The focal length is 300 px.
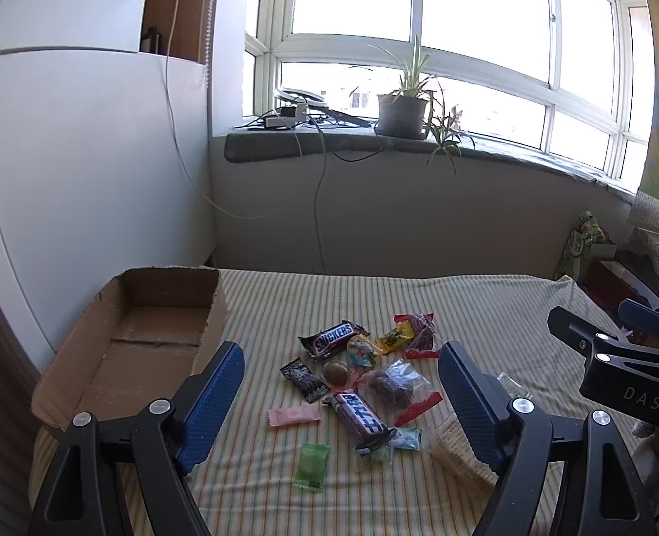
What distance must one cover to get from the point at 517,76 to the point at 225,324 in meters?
1.815

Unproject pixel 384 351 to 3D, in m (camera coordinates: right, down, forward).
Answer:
(0.064, 0.099, 0.340)

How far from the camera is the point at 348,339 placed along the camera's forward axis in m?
0.341

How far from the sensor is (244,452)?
22.1cm

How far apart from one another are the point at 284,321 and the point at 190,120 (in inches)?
20.37

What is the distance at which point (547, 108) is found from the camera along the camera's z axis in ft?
4.044

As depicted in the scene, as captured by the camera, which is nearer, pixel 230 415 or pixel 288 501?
pixel 288 501

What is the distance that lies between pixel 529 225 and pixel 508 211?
0.106 m

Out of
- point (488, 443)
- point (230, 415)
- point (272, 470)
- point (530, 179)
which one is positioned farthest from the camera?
point (530, 179)

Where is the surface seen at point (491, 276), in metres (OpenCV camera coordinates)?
(0.292, 0.017, 0.485)

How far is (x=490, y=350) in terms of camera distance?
0.335 meters

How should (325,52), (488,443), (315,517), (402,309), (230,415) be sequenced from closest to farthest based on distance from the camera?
(488,443) → (315,517) → (230,415) → (402,309) → (325,52)

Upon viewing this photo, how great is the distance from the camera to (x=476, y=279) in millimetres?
479

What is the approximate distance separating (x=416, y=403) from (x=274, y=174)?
644mm

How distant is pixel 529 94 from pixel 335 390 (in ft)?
5.964

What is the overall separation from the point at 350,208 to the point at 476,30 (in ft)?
4.476

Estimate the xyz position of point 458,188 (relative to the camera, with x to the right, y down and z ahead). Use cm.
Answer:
(35.0, -21.8, 74.2)

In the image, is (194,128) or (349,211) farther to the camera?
(349,211)

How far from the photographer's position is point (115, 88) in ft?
0.988

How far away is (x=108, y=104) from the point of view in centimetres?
29.8

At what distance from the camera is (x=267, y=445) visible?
9.06 inches

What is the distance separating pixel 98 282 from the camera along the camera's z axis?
339 millimetres

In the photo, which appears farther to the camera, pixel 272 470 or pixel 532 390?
pixel 532 390
